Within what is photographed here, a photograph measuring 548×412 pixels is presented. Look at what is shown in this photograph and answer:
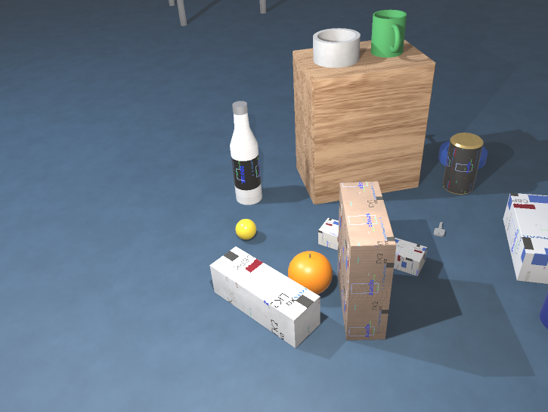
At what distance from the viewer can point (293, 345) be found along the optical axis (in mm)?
797

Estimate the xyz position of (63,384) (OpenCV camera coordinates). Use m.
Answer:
(-0.326, 0.276, 0.765)

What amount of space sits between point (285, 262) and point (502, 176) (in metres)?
0.564

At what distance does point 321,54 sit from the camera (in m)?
0.975

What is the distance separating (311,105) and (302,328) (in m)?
0.430

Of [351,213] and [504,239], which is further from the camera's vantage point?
[504,239]

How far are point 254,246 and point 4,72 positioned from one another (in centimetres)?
147.9

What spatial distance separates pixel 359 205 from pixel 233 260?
249 mm

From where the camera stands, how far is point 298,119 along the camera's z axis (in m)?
1.108

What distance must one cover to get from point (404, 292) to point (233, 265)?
0.306 meters

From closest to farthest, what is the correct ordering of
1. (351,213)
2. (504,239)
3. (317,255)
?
(351,213)
(317,255)
(504,239)

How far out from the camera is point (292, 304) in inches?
30.83

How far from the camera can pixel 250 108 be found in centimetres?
151.6

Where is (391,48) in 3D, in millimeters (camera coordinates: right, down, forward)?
(232, -312, 988)

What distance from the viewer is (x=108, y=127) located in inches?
57.84

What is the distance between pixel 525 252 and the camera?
852mm

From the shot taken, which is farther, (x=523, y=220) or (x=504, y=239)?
(x=504, y=239)

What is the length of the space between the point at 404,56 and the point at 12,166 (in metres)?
1.029

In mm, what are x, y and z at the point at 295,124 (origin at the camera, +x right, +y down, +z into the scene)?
(51, -188, 1150)

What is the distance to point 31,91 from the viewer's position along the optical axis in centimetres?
173.4

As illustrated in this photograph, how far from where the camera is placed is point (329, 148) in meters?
1.027

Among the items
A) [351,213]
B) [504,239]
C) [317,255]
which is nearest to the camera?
[351,213]

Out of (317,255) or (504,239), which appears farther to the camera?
(504,239)
